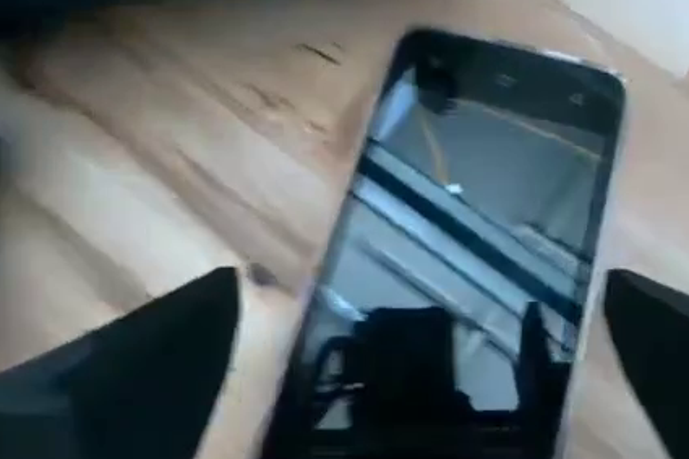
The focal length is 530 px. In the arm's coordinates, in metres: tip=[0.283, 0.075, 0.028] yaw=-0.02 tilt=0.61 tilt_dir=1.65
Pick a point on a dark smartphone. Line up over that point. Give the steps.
Dark smartphone: at (477, 237)
Spot straight below the gripper: (423, 308)
Gap right in the picture ≈ 0.017 m
Gap up in the picture ≈ 0.020 m
Picture right, in the arm's axes = (cos(yaw), sin(yaw)) = (cos(-0.02), sin(-0.02)) = (1.000, -0.020)
Picture up, in the arm's axes = (-sin(yaw), cos(yaw)) = (0.020, 1.000)
Move = gap right × picture right + gap up × picture up = 0.017 × (1.000, -0.020) + 0.020 × (0.020, 1.000) = (0.017, 0.020) m
New position = tip + move = (0.283, 0.075) + (0.017, 0.020) = (0.300, 0.095) m
Distance to move = √(0.017² + 0.020²) = 0.026 m
Lined up before moving (within 0.02 m)? 0.026 ≥ 0.02, so no
